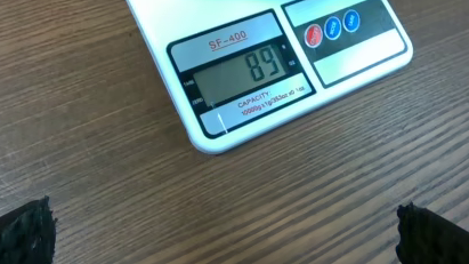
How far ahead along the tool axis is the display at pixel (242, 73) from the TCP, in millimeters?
Around 115 millimeters.

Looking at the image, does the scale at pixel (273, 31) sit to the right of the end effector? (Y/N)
Y.

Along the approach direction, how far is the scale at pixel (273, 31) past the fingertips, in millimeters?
Around 137 millimeters.

